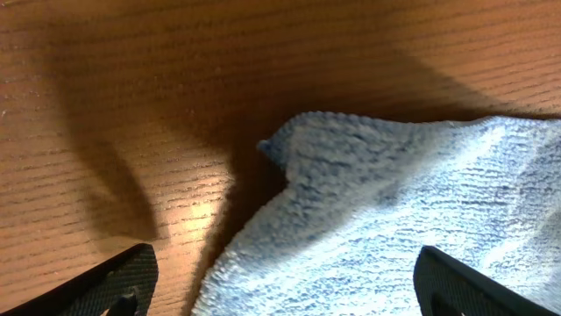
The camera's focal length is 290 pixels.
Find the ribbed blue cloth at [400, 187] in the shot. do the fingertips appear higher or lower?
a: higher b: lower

b: lower

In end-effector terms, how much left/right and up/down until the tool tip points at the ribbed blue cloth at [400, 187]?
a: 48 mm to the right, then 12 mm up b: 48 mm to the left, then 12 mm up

a: 48 mm to the right, then 12 mm up

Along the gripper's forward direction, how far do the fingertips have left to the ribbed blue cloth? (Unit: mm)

26 mm

